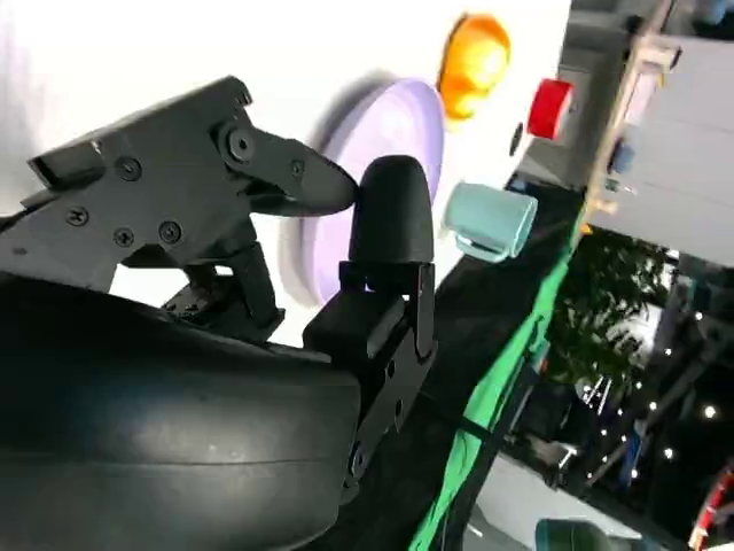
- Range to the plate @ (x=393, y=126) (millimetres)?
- About 370 mm.
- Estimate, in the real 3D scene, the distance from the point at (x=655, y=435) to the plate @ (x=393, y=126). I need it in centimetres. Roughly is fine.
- About 560 cm.
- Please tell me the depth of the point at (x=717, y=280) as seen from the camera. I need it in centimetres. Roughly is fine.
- About 442 cm.
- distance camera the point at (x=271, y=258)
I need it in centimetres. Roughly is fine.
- About 29 cm.
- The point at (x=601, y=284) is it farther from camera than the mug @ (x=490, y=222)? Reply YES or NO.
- YES.
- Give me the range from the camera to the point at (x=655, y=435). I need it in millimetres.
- About 4722 mm.
